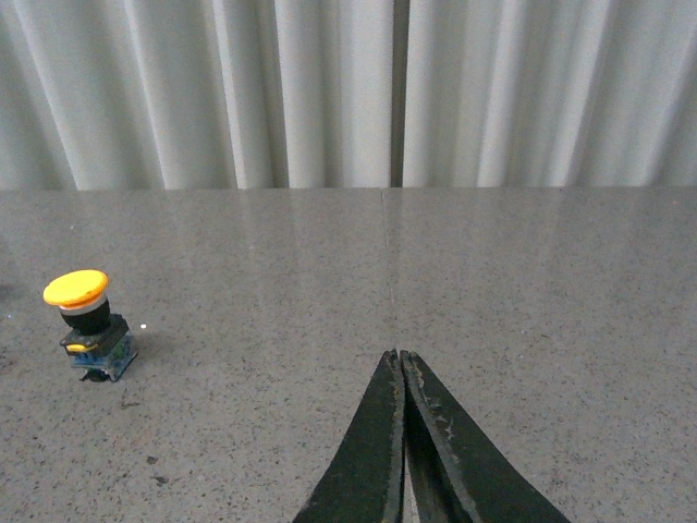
### how far away is the surface at (527, 465) from the camera in this shot
254 mm.

### Is the surface at (435, 335) nearer than 500 mm to the camera or not? Write 1 for yes and 0 for no.
1

### Estimate the distance from the camera to the surface at (295, 331).
363 mm.

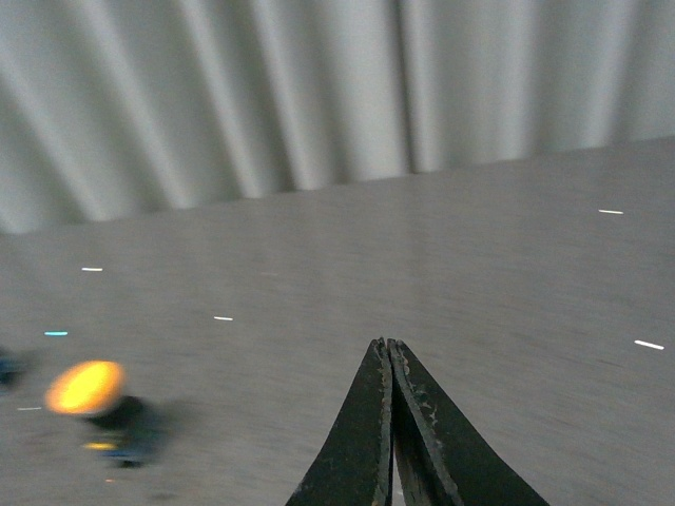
### how far away is the surface at (422, 240) from the camera in this shot
464 mm.

### Is the surface at (184, 352) nearer than 200 mm to the camera or not? Write 1 for yes and 0 for no.
0

### Estimate the distance from the camera to the surface at (392, 310).
380 mm.

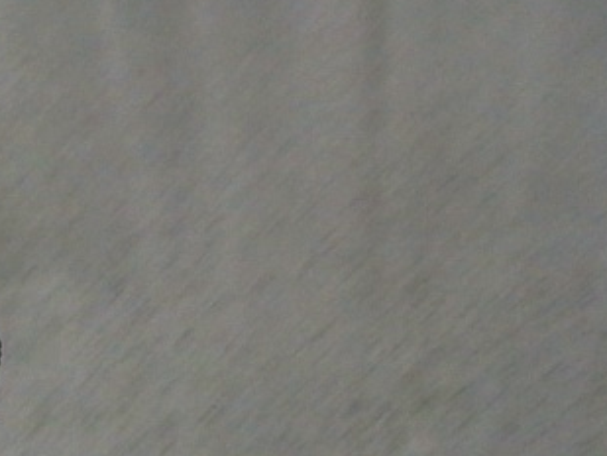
### how far away is the surface at (134, 75) from the camera in this shot
465 mm.

### Is the surface at (69, 413) nearer than 100 mm to the camera or not? Write 1 for yes and 0 for no.
0

### Estimate the distance from the camera to the surface at (238, 382).
284 mm.

